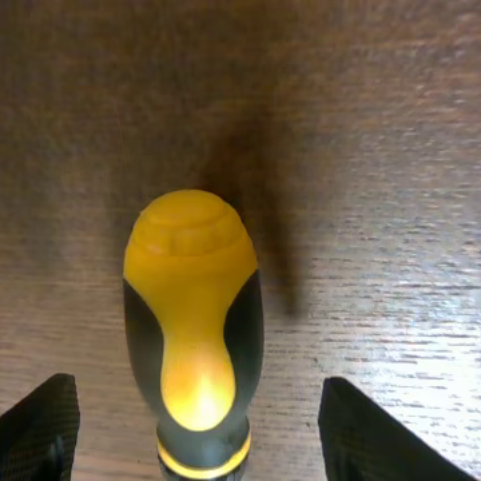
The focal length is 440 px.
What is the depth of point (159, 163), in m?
0.100
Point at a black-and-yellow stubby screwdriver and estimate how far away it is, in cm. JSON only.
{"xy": [194, 318], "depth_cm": 7.9}
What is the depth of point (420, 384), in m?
0.113
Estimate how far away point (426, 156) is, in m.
0.090
